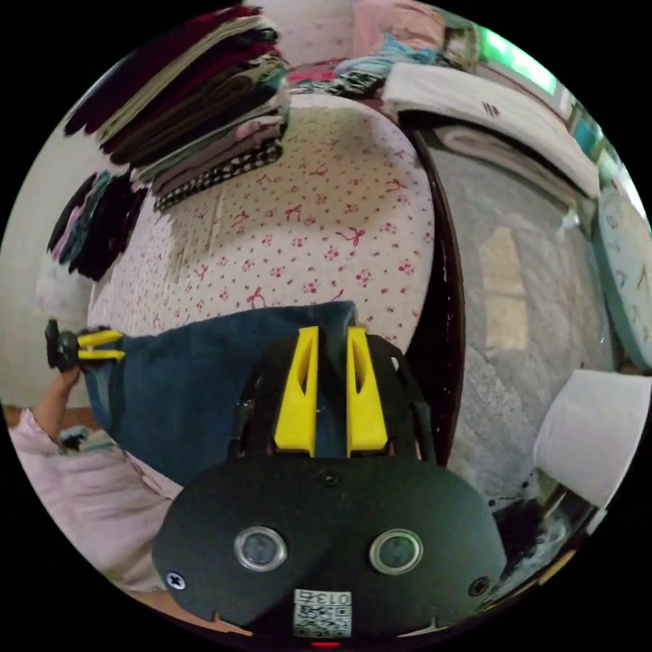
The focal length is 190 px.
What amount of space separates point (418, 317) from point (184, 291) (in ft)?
1.201

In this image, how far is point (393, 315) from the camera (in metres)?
0.203

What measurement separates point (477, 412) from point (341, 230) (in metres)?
0.260

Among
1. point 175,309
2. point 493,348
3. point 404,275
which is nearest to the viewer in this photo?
point 493,348

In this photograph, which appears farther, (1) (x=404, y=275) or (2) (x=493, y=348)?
(1) (x=404, y=275)

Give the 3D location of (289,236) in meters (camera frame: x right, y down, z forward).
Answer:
(-0.048, -0.133, 0.242)

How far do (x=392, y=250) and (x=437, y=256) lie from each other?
0.057 m

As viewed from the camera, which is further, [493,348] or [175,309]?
[175,309]

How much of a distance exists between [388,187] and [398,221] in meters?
0.066

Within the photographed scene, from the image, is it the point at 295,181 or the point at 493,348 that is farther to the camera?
the point at 295,181

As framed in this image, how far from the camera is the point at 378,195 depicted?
22.1 centimetres

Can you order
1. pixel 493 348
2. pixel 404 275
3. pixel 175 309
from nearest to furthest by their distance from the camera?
pixel 493 348
pixel 404 275
pixel 175 309

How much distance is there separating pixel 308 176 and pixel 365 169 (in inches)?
3.70

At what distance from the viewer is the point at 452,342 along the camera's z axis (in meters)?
0.183

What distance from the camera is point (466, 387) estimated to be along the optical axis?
145 mm

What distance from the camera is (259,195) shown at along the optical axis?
266mm

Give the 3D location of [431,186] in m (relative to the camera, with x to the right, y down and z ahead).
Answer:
(0.159, -0.215, 0.206)

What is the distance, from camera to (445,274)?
0.197 m

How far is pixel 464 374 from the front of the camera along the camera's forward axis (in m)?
0.147

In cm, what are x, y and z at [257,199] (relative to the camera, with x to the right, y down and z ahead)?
(-11.5, -22.5, 26.6)

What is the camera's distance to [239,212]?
10.65 inches

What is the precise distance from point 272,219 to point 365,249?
15.1cm

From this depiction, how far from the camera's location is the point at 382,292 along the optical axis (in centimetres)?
20.8
